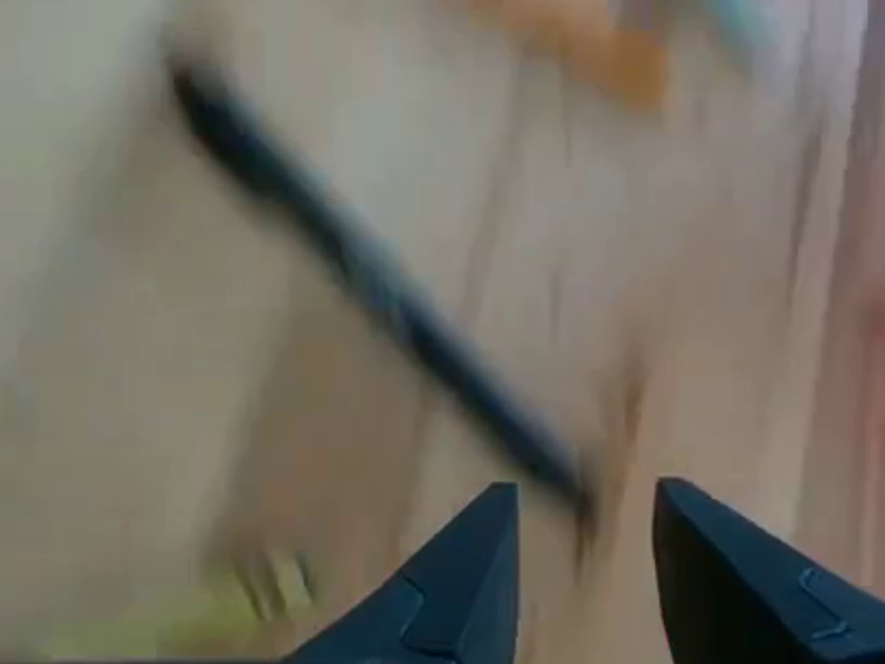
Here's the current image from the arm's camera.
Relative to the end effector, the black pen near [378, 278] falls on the left.
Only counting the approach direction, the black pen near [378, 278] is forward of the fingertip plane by 6.4 centimeters.
